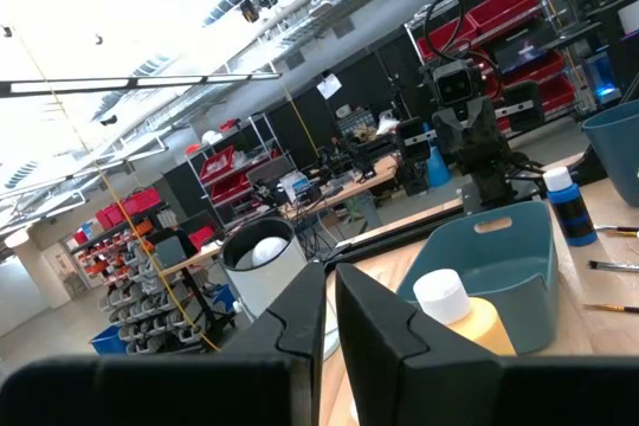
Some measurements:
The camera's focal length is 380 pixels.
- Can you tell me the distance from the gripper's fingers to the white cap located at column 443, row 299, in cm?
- Something like 13.3 cm.
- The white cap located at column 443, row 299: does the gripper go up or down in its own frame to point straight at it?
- Go down.
